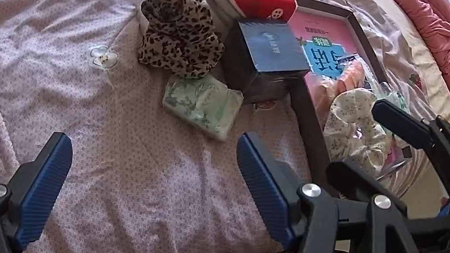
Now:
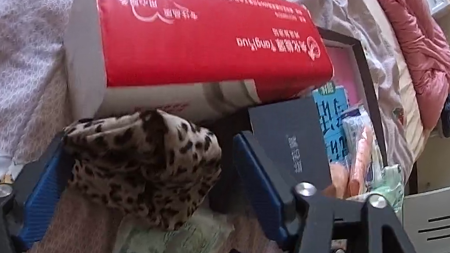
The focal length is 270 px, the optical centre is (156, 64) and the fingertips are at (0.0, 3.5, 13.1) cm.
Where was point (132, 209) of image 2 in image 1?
[173, 56]
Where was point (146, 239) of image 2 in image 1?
[184, 91]
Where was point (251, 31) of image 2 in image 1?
out of view
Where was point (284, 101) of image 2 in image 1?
[265, 22]
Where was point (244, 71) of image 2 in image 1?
out of view
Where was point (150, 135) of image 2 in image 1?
out of view
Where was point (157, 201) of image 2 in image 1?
[186, 52]
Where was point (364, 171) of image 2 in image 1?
[355, 83]
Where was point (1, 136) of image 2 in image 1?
[102, 39]
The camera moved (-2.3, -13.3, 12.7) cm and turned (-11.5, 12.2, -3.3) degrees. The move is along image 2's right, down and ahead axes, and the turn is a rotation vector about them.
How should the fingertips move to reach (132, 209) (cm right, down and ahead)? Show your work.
In image 1: (173, 56)
Lens distortion: too large to triangulate
Depth by eye ≈ 12.7 cm
Right of the camera ≈ -1.3 cm
Down from the camera ≈ 7.6 cm
From the fingertips = (right, down, depth) - fingertips = (-1.3, 7.6, 12.7) - (0.0, 3.5, 13.1) = (-1.3, 4.1, -0.4) cm
Would the fingertips close on that exact spot? no
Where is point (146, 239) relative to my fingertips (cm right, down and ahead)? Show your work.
In image 1: (184, 91)
Lens distortion: too large to triangulate
Depth by eye ≈ 13.8 cm
Right of the camera ≈ -0.6 cm
Down from the camera ≈ 10.5 cm
From the fingertips = (right, down, depth) - fingertips = (-0.6, 10.5, 13.8) - (0.0, 3.5, 13.1) = (-0.6, 7.0, 0.7) cm
Would the fingertips close on that exact spot? no
